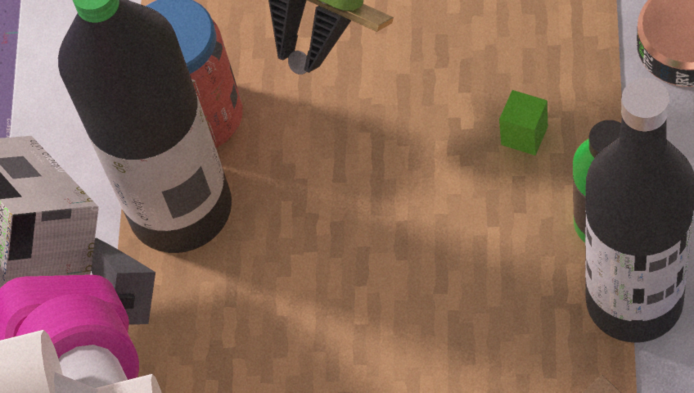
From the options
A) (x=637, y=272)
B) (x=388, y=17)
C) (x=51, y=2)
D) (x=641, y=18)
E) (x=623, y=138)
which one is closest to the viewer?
(x=623, y=138)

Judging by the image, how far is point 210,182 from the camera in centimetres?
146.8

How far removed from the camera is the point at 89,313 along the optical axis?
3.958ft

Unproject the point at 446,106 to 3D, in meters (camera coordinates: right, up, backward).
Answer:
(0.083, 0.076, -1.559)

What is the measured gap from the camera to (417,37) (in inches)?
62.80

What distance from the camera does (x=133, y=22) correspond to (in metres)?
1.30

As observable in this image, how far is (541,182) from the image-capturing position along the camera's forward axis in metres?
1.51

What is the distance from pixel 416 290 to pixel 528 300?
3.49 inches

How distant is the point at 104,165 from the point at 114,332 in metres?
0.25

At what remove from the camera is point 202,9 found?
4.836 feet

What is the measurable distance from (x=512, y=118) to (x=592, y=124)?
0.08 meters

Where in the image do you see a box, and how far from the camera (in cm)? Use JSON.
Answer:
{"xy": [42, 215], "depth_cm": 131.5}

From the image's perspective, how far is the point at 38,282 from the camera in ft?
4.11

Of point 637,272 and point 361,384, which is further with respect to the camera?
point 361,384

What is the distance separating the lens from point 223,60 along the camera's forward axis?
1491mm

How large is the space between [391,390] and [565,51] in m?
0.34

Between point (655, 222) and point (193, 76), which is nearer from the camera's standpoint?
point (655, 222)

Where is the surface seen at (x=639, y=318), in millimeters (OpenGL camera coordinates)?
(220, -91, -1399)
